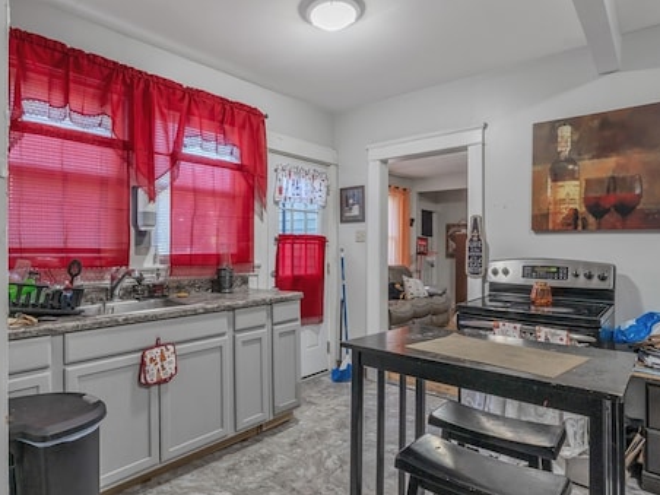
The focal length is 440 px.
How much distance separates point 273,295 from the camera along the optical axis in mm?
2931

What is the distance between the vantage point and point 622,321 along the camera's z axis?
2891 mm

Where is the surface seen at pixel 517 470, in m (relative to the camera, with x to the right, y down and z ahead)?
(0.52, 0.63, 1.28)

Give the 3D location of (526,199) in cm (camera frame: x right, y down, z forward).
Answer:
(141, -35, 324)

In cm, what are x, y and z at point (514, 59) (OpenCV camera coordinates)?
(129, -133, 314)

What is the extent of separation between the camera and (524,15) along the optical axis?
8.39 feet

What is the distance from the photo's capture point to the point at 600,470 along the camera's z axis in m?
1.12

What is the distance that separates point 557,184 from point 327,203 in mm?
1945

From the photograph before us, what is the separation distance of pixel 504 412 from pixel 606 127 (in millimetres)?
1916

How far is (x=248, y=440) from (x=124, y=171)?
1826 millimetres

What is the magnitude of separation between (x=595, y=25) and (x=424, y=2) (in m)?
0.90

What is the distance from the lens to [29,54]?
216cm

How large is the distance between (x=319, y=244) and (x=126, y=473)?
2.44 meters

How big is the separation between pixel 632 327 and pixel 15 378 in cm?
320

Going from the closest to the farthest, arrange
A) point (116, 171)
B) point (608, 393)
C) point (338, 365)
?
point (608, 393), point (116, 171), point (338, 365)

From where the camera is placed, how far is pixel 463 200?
8419 mm

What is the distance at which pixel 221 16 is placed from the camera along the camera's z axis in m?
2.47

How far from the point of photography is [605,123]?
2911mm

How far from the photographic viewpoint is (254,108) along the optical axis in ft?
11.1

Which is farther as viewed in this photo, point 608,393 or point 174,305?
point 174,305

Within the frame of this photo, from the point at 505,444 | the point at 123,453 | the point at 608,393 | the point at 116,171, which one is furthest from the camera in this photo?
the point at 116,171

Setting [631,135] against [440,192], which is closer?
[631,135]

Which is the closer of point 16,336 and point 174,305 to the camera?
point 16,336
